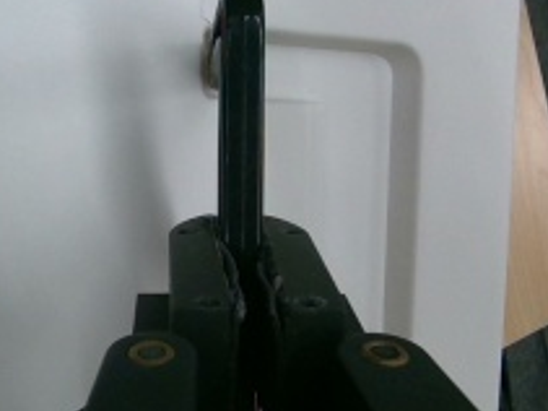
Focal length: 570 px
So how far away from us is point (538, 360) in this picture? Approximately 130.5 cm.
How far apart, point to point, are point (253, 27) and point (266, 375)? Approximately 5.5 cm.
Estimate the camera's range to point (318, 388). Approximately 7.9 cm.
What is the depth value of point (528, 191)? Approximately 40.7 cm.
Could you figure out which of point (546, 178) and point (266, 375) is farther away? Point (546, 178).
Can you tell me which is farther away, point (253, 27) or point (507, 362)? Point (507, 362).
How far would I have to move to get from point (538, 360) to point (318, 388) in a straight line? Approximately 138.4 cm.
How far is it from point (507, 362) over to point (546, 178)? Approximately 97.2 cm.
